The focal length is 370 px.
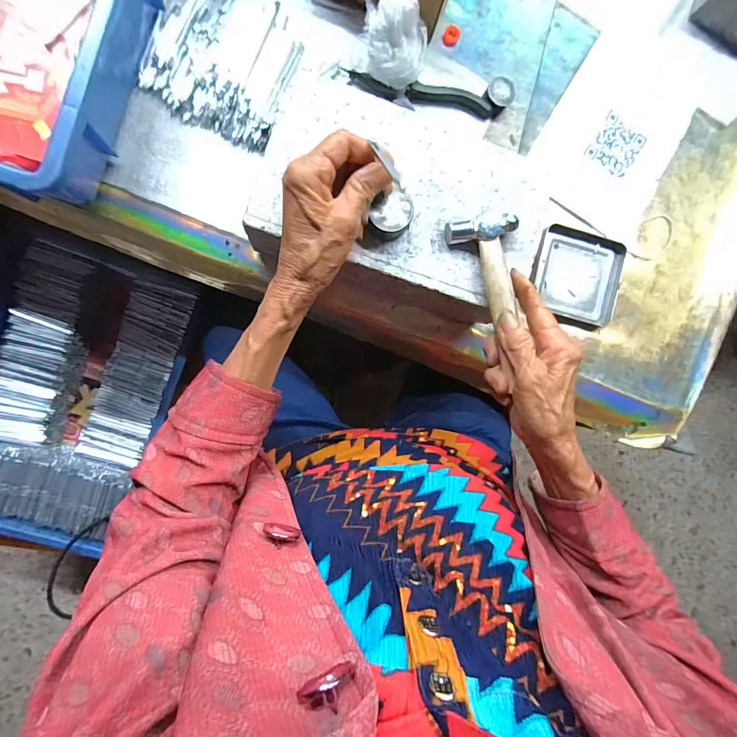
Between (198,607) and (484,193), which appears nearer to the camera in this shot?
(198,607)

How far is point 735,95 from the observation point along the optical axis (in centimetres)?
45.8

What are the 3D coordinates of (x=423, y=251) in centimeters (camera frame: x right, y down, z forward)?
(4.7, -10.0, 32.1)

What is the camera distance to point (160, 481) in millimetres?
261

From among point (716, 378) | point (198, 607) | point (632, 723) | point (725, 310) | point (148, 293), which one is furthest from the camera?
point (716, 378)

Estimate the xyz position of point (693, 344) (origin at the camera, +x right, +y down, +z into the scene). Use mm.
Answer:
(381, -28, 439)

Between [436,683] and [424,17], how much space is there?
541 millimetres

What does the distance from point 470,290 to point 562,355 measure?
3.66 inches

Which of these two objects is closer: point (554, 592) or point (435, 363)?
point (554, 592)

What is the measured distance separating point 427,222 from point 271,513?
0.266 metres

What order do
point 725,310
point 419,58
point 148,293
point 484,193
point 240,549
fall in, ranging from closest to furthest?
point 240,549 < point 484,193 < point 419,58 < point 725,310 < point 148,293

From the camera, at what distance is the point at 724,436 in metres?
1.083

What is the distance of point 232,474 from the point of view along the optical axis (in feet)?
0.912

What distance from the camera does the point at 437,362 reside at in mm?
433

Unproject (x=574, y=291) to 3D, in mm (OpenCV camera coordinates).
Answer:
(234, -88, 424)

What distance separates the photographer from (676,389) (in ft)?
1.424

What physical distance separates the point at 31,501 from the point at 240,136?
23.26 inches

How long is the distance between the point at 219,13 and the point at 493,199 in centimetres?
32.2

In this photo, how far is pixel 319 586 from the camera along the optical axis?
0.219m

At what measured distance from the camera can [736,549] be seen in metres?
1.074

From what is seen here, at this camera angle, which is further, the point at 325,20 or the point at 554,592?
the point at 325,20

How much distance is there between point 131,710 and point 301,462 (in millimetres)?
231

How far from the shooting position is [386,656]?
18.0cm
